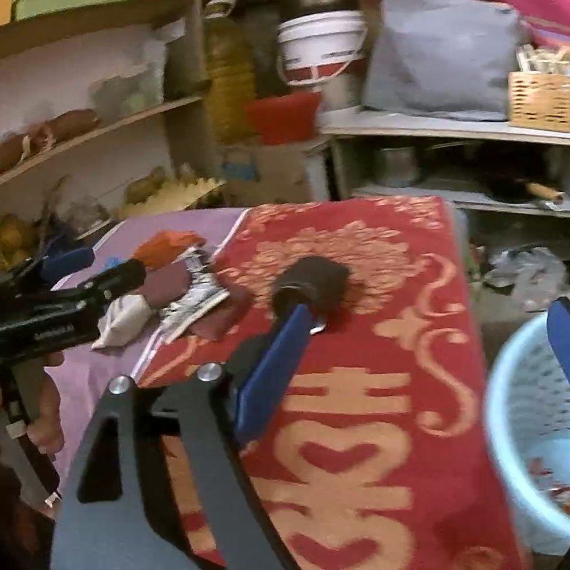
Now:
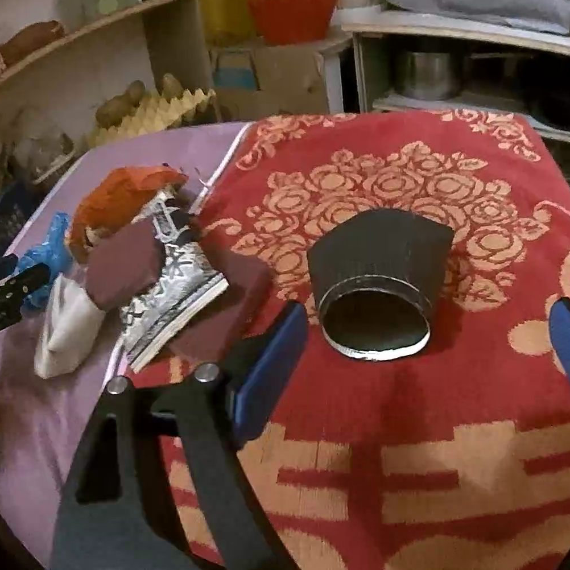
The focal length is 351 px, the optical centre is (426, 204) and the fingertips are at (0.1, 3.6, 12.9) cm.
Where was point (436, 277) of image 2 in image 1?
[337, 294]
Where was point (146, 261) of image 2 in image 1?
[181, 282]
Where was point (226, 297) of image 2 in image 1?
[226, 302]
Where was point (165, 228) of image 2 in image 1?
[193, 265]
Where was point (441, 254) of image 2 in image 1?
[344, 282]
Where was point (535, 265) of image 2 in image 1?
[406, 290]
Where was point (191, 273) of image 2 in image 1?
[209, 287]
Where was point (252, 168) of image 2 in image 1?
[248, 238]
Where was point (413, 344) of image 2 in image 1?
[316, 328]
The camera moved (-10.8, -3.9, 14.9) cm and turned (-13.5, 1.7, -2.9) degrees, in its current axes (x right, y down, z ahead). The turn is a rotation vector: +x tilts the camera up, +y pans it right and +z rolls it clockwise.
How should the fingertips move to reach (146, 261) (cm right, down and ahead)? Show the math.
Match in image 1: (181, 282)
Lens distortion: too large to triangulate
Estimated depth: about 16.4 cm
Right of the camera: about -17.4 cm
Down from the camera: about 3.6 cm
From the fingertips = (right, down, depth) - fingertips = (-17.4, 3.6, 16.4) - (0.1, 3.6, 12.9) = (-17.5, 0.0, 3.5) cm
Between the fingers? no
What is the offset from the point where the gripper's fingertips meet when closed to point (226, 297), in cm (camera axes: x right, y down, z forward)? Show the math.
Match in image 1: (226, 302)
Lens distortion: too large to triangulate
Estimated depth: about 18.2 cm
Right of the camera: about -12.2 cm
Down from the camera: about 5.6 cm
From the fingertips = (right, down, depth) - fingertips = (-12.2, 5.6, 18.2) - (0.1, 3.6, 12.9) = (-12.3, 2.0, 5.3) cm
Between the fingers? no
